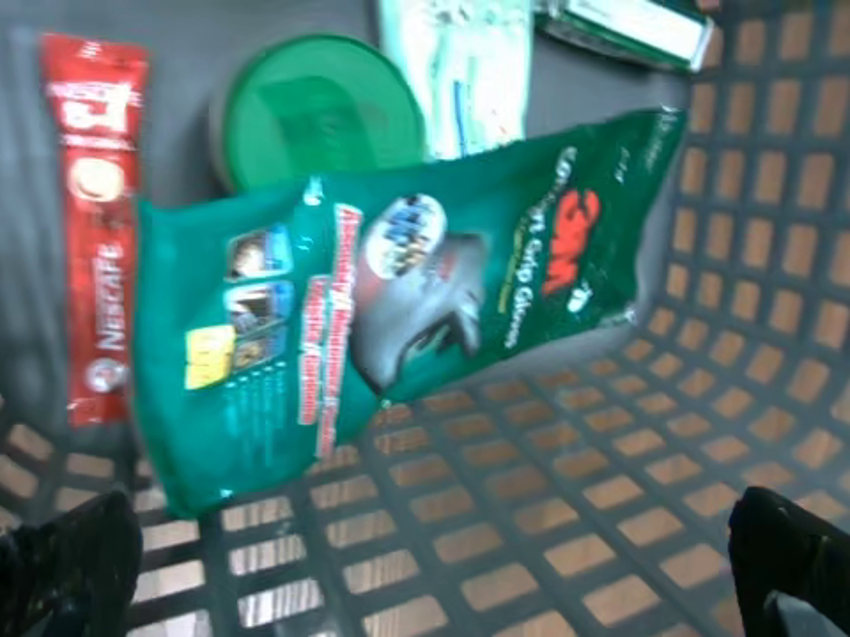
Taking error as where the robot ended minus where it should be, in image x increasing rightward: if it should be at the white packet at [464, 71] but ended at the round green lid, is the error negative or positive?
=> negative
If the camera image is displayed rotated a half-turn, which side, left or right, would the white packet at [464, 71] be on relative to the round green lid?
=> left
